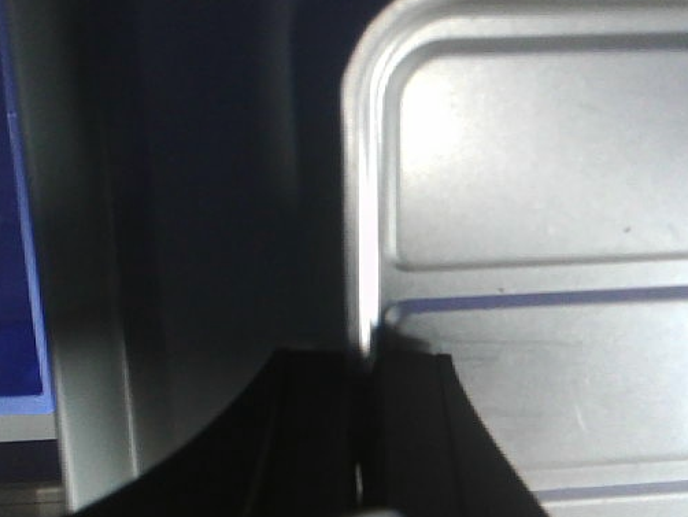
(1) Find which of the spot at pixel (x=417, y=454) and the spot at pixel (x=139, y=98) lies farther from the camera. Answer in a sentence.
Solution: When the spot at pixel (x=417, y=454) and the spot at pixel (x=139, y=98) are compared by camera distance, the farther is the spot at pixel (x=139, y=98).
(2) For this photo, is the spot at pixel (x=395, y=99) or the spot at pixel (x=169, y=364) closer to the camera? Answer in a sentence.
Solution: In the depth comparison of the spot at pixel (x=395, y=99) and the spot at pixel (x=169, y=364), the closer one is the spot at pixel (x=395, y=99).
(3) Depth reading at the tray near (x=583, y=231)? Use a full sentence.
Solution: The distance between the camera and the tray near (x=583, y=231) comes out to 12.8 centimeters.
